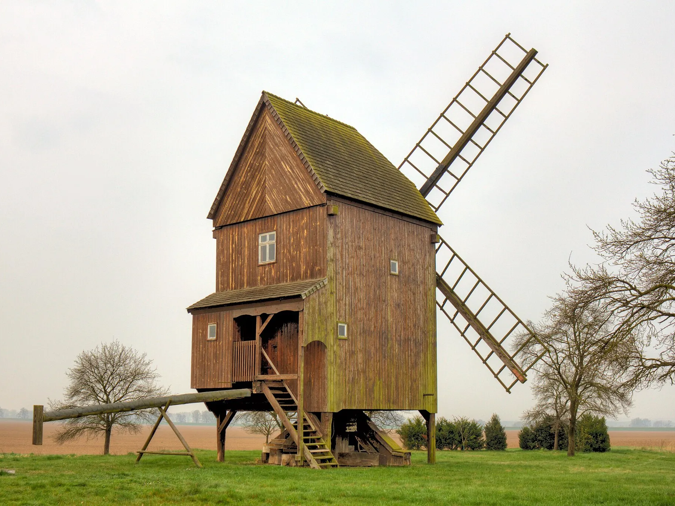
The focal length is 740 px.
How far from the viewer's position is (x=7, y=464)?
2225cm

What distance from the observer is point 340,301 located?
25.2m

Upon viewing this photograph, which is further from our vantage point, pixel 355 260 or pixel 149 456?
pixel 149 456

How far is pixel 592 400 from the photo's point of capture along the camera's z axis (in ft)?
129

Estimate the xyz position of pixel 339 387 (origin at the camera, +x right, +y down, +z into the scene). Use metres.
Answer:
(0.06, 4.49, 24.63)

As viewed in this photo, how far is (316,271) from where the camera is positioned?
82.4ft

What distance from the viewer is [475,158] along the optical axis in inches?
1306

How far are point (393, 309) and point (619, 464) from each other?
12.1 meters

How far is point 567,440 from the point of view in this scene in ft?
146

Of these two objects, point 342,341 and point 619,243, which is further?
point 342,341

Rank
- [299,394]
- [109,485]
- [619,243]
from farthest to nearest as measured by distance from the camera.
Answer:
[299,394], [619,243], [109,485]

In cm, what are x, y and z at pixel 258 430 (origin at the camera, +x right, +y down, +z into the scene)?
(-461, 1038, 4333)

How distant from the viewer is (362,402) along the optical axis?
2542cm

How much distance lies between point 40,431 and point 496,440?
30999 mm

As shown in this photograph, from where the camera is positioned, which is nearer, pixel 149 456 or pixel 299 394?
pixel 299 394

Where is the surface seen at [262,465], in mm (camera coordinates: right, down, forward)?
(-2469, 6989, 24336)

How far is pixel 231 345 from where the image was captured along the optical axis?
26.2 meters

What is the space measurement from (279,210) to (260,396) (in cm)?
666

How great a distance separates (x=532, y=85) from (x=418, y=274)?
12.5 metres

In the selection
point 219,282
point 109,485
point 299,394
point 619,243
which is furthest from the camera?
point 219,282

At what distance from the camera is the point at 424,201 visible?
30840mm

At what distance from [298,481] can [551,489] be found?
21.7 ft

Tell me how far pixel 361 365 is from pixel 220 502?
34.5ft
